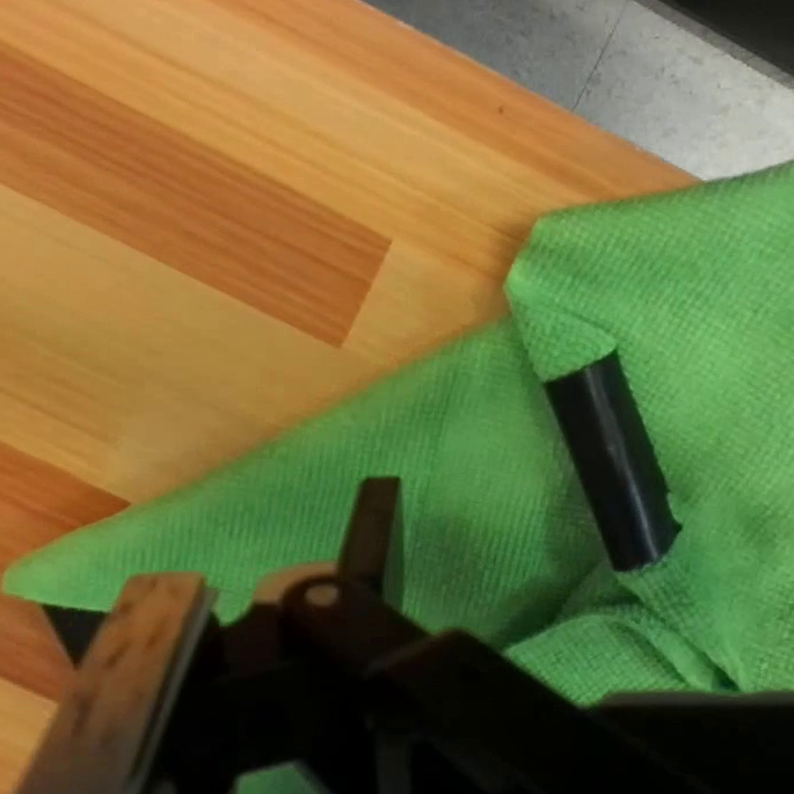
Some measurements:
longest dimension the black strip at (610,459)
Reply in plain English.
close to 51 millimetres
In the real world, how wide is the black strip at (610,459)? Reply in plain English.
19 millimetres wide.
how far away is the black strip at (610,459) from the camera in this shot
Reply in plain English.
202 millimetres from the camera.
